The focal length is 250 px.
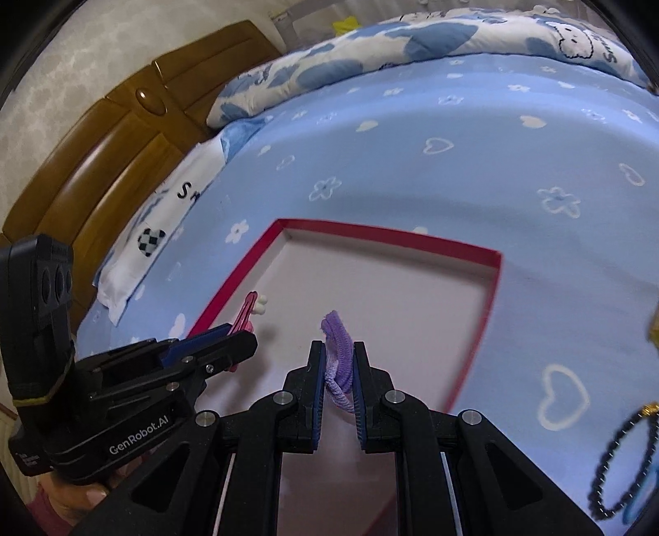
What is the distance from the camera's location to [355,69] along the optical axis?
1.809 ft

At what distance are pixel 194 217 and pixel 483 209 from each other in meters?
0.517

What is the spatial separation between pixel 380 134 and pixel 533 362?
322 millimetres

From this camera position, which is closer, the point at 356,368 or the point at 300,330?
the point at 356,368

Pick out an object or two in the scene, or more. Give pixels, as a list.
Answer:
- black bead bracelet (630, 461)
- purple hair tie (340, 363)

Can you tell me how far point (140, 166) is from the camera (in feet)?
2.209

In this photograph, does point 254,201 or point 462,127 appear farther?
point 254,201

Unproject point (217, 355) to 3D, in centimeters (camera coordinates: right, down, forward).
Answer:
(-6.7, 4.1, 13.0)

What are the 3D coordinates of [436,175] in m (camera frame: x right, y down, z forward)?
(0.100, -0.104, 0.216)

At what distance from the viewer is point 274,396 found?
0.079 m

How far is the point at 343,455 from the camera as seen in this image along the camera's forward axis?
125 mm

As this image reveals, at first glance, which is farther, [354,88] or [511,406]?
[354,88]

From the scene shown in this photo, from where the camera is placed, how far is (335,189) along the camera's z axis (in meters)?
0.275

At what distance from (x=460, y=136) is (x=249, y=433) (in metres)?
0.321

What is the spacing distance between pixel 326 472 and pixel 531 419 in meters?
0.121

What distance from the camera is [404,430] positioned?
0.062 metres

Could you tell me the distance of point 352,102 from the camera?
429mm

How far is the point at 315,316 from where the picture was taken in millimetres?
194
